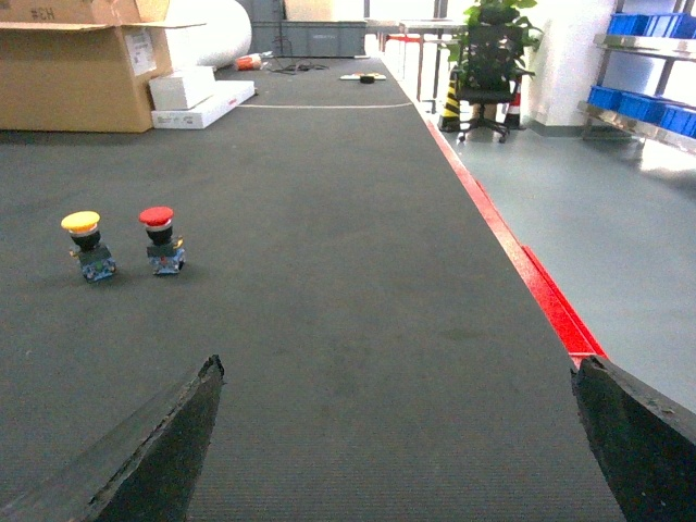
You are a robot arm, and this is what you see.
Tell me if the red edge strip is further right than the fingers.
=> yes
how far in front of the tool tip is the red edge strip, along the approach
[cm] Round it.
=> 28 centimeters
